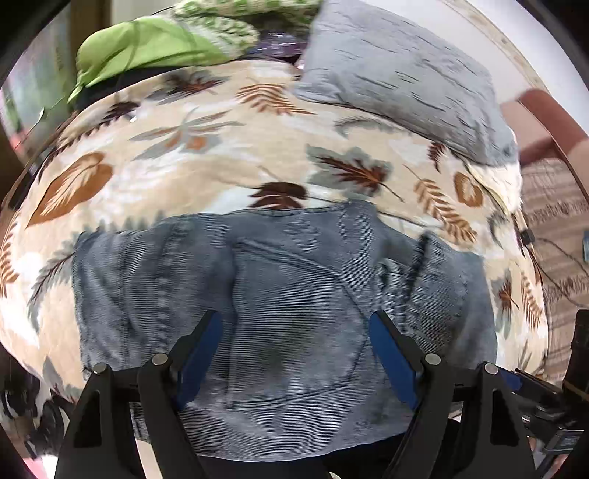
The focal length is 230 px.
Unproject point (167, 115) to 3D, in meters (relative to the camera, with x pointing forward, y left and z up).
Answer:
(0.272, 0.202, 0.222)

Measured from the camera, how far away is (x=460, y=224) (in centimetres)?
30.2

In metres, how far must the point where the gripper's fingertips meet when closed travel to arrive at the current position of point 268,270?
0.032

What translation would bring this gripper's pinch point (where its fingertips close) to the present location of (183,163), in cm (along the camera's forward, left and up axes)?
(8.4, 12.1, 13.4)

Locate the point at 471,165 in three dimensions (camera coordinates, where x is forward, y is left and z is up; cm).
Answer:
(45.3, -49.9, 24.7)

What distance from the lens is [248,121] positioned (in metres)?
0.289

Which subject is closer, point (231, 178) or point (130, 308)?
point (130, 308)

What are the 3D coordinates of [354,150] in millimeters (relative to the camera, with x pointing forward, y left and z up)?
(319, -95, 161)

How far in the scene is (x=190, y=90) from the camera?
31.8 centimetres

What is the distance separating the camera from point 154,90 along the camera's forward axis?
0.299m

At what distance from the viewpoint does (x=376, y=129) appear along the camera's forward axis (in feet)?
1.249

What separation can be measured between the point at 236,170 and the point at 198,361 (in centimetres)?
20.8

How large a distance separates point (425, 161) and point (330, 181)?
0.891 feet

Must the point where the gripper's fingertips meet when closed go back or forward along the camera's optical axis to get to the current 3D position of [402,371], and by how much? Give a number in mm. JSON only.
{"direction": "back", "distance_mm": 61}

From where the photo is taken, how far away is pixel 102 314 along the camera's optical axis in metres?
0.110

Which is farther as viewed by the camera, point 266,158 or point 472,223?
point 472,223

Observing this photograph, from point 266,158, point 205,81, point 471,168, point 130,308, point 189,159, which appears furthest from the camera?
point 471,168

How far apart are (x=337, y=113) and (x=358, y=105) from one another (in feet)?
0.321

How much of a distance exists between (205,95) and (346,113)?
0.904 ft

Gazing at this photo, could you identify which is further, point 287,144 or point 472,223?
point 472,223

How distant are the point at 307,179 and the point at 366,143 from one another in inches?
6.65

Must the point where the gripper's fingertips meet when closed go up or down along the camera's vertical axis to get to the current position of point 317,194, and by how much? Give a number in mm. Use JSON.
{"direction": "up", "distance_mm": 101}

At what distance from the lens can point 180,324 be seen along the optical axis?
0.119 m

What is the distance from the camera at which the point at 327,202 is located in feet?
0.807

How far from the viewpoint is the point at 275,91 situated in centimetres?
35.8

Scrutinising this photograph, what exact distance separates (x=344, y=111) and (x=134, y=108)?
0.406 m

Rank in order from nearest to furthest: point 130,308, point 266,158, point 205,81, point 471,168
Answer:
point 130,308, point 266,158, point 205,81, point 471,168
